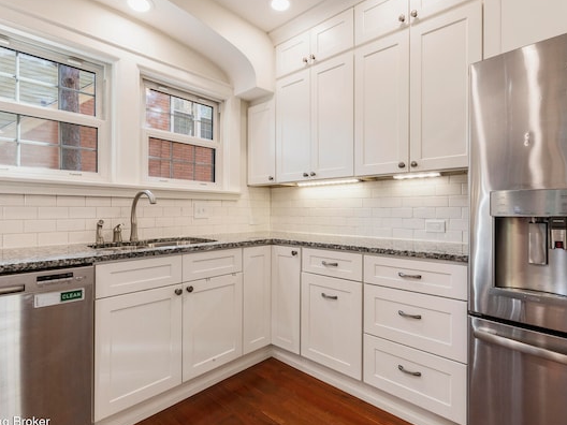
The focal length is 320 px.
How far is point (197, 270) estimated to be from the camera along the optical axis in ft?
6.56

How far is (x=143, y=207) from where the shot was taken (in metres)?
2.31

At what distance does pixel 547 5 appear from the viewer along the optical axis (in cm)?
148

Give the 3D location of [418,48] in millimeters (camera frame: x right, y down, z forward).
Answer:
(812, -990, 1958)

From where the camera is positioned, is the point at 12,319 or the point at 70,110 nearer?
the point at 12,319

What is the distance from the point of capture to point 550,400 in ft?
4.18

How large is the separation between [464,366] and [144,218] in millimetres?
2171

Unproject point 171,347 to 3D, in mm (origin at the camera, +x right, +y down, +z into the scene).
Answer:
(-668, 799, 1868)

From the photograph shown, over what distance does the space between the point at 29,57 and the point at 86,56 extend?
12.4 inches

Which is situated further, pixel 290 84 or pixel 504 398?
pixel 290 84

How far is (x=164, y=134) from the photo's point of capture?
8.20ft

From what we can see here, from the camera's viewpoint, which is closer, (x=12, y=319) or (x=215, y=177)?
(x=12, y=319)

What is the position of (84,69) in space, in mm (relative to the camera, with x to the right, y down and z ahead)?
(-1356, -975, 2124)

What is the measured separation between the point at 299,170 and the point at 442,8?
53.7 inches

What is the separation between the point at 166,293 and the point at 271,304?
2.99ft

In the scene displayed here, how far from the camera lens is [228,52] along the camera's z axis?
2.56 meters

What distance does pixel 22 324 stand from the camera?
132 centimetres

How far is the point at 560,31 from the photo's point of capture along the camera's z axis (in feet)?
4.76

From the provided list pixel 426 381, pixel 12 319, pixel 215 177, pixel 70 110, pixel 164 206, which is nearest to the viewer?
pixel 12 319

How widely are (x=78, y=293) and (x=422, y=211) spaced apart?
7.01 ft

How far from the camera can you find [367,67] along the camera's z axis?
219 cm

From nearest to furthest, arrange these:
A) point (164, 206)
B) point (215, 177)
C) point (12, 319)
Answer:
1. point (12, 319)
2. point (164, 206)
3. point (215, 177)

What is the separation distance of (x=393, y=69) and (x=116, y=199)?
2.04 meters
